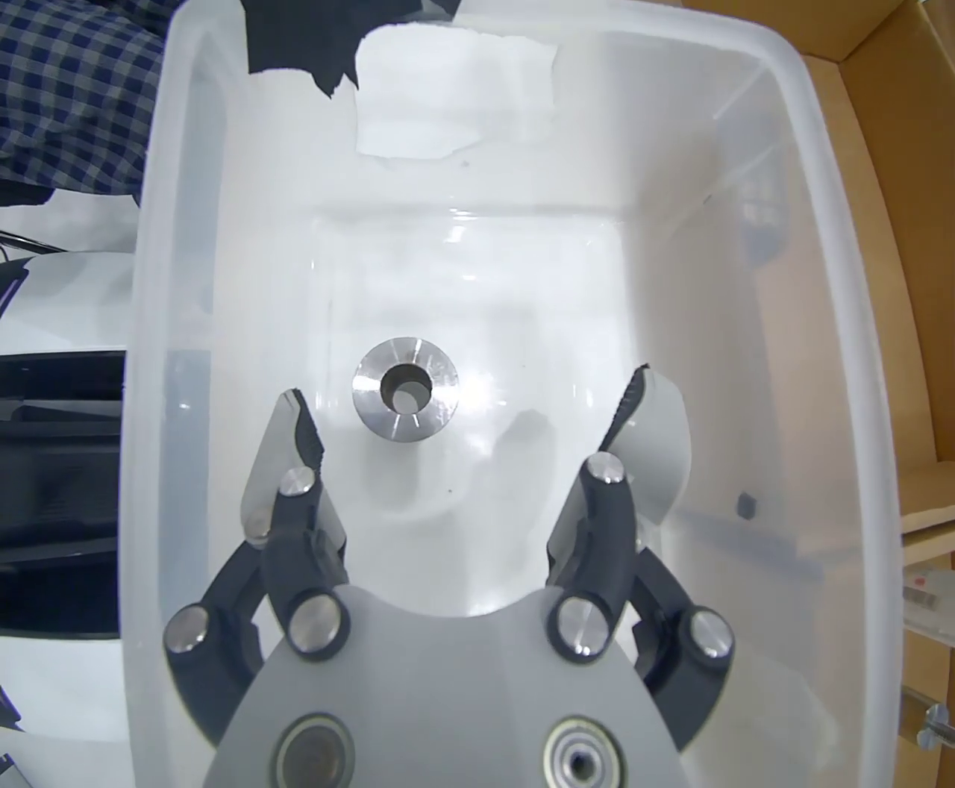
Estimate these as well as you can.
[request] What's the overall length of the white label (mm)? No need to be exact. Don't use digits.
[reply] seventy millimetres
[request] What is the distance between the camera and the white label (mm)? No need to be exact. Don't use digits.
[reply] one hundred twenty-five millimetres
